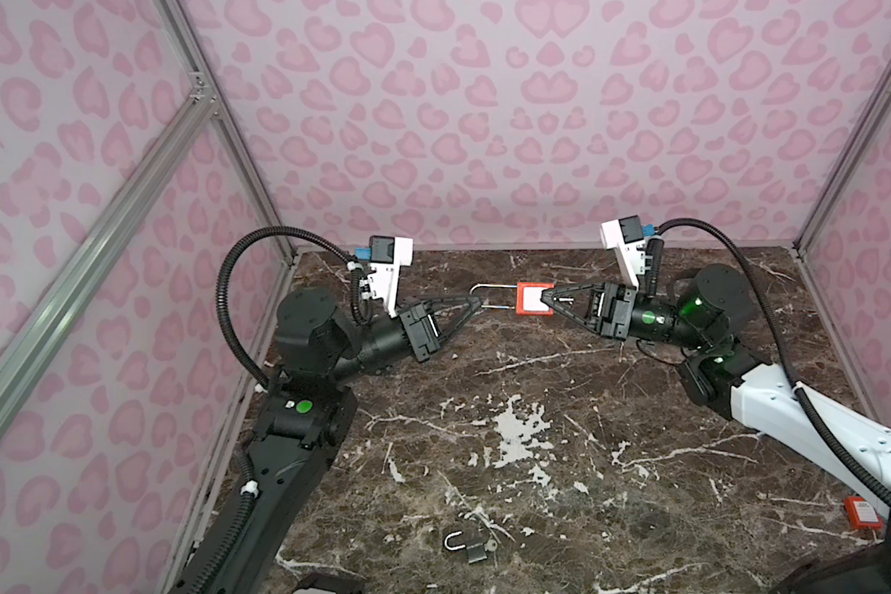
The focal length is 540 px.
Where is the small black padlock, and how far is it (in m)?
(476, 553), 0.810 m
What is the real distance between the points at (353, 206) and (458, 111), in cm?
33.3
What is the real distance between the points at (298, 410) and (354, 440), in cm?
43.2
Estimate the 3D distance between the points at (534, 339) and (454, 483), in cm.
31.9
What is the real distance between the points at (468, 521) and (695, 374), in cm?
45.4
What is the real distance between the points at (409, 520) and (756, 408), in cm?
56.2
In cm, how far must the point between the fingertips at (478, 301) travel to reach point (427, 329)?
7.6
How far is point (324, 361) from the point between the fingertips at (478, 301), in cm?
19.3
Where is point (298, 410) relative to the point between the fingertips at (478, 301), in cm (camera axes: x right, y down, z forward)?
-16.9, 10.6, -12.0
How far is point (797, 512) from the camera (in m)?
0.859
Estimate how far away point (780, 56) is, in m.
0.937
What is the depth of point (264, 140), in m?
1.053
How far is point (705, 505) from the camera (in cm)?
86.5
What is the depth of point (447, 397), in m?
0.992
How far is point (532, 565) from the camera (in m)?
0.809
